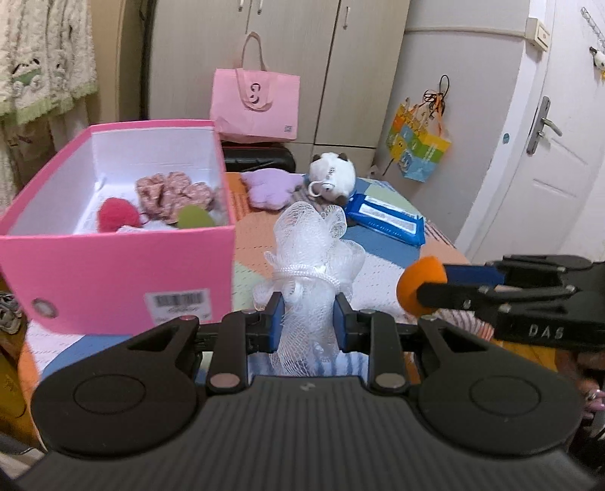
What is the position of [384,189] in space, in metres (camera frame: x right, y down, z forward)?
(0.163, -0.092, 0.564)

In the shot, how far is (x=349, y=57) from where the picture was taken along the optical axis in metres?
1.012

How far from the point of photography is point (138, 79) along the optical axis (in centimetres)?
97.3

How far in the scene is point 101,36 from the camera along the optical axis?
26.62 inches

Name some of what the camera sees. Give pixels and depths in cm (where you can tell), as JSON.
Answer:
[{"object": "pink box", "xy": [114, 272], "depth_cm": 15.8}, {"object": "white mesh bath pouf", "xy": [312, 260]}, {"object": "green sponge", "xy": [194, 217], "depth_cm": 30.7}, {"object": "door", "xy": [548, 170]}, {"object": "white plush toy", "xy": [332, 177], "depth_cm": 42.8}, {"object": "pink bag", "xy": [255, 105], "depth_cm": 91.0}]

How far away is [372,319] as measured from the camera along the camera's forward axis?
4.00 inches

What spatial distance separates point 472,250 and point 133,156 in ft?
3.541

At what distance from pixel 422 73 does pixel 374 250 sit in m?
1.012

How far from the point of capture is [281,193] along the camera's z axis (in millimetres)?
404

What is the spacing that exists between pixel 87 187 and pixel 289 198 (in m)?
0.313

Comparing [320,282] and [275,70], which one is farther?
[275,70]

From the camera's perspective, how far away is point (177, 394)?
0.164 ft

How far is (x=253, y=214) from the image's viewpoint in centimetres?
39.5

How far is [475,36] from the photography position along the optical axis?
2.198 ft

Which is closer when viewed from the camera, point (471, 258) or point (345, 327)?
point (345, 327)

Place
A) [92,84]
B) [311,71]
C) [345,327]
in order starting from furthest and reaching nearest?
[311,71] > [92,84] > [345,327]

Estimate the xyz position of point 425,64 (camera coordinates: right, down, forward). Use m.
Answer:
(0.506, -0.713, 0.957)

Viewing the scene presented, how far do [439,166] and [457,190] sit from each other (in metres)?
0.130
